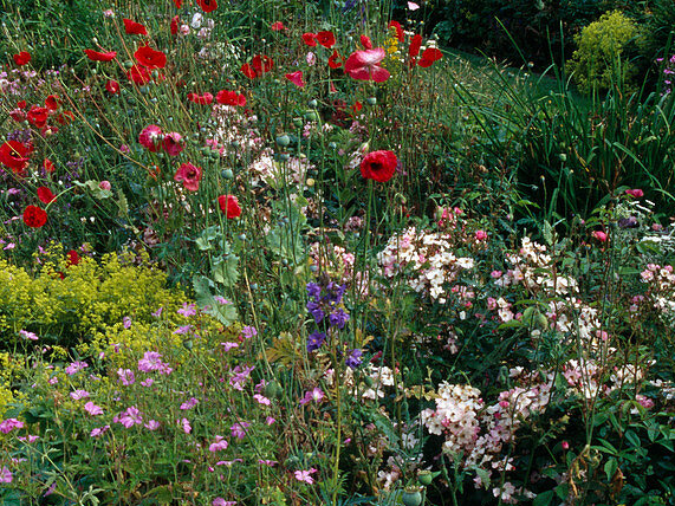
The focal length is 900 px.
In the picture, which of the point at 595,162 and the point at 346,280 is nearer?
the point at 346,280

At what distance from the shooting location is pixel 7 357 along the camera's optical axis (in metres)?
2.80

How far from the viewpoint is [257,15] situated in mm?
6004

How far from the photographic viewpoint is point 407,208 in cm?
370

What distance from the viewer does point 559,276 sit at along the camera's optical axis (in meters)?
2.76

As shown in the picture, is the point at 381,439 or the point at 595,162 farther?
the point at 595,162

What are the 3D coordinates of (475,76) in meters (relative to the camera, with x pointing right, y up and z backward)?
(0.84, 1.08, -5.57)

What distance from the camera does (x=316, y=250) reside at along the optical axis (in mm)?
2892

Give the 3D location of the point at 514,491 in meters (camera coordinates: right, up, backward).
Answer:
(0.45, -0.60, -2.32)

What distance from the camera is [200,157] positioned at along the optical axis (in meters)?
3.26

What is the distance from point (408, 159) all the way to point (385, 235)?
573 millimetres

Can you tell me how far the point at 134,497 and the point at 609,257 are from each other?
4.98ft

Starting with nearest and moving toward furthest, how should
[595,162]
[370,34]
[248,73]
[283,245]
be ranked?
[283,245], [248,73], [595,162], [370,34]

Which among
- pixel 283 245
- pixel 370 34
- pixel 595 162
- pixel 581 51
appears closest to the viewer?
pixel 283 245

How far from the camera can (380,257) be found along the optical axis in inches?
112

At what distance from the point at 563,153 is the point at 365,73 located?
88.1 inches

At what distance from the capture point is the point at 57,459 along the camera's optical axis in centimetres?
238

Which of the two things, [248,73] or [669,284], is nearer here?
[669,284]

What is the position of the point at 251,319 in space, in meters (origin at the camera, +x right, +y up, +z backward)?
(-0.26, -0.20, -2.73)

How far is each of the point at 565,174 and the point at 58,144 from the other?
91.9 inches

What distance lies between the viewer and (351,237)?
3.15 metres

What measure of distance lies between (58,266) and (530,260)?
1.80m

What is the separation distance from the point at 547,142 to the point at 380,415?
238 centimetres
